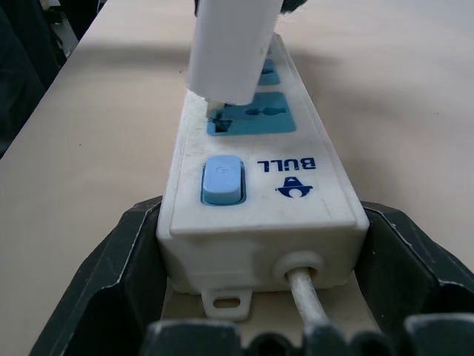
- small blue switch pixel: <222, 180>
- pixel of the blue socket: <252, 119>
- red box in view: NO
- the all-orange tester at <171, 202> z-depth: not in frame
